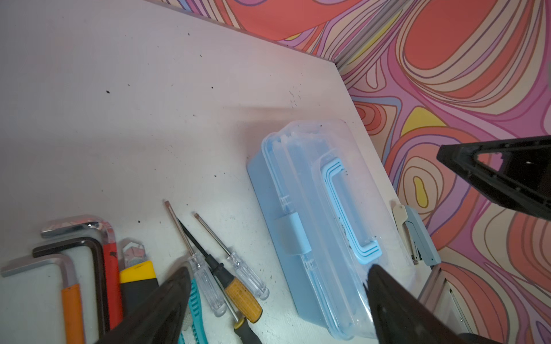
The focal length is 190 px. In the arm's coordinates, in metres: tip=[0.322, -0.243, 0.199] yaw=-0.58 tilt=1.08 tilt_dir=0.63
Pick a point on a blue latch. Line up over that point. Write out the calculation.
Blue latch: pixel (290, 235)
Going straight down, the gripper lands at: (187, 282)
Offset right in the image ≈ 0.101 m
Offset up in the image ≈ 0.050 m
Image right, in the arm's axes = (cos(yaw), sin(yaw)) = (cos(-0.58), sin(-0.58)) = (0.836, -0.548)
Image up, in the arm's axes = (-sin(yaw), cos(yaw)) = (0.548, 0.836)
Move = offset right * image right + offset up * image up = 0.101 * (0.836, -0.548) + 0.050 * (0.548, 0.836) = (0.112, -0.014) m
Target = tip + move = (0.322, -0.243) + (0.112, -0.014) = (0.434, -0.257) m
Distance to move = sqrt(0.112^2 + (-0.014)^2) = 0.113 m
Lined up already (within 0.02 m)? 0.113 >= 0.02, so no
